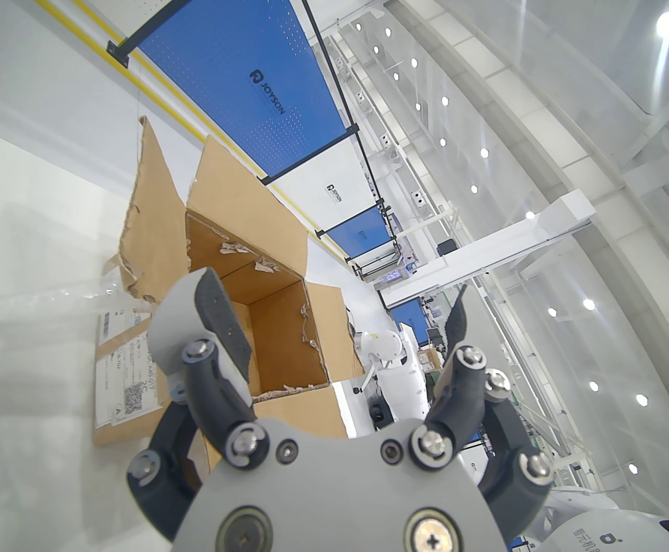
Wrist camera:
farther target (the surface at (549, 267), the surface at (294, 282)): surface at (549, 267)
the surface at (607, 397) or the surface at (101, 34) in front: surface at (101, 34)
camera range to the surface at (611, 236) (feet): 15.9
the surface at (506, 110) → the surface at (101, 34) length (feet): 26.2
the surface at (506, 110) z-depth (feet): 20.1
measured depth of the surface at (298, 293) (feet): 1.8
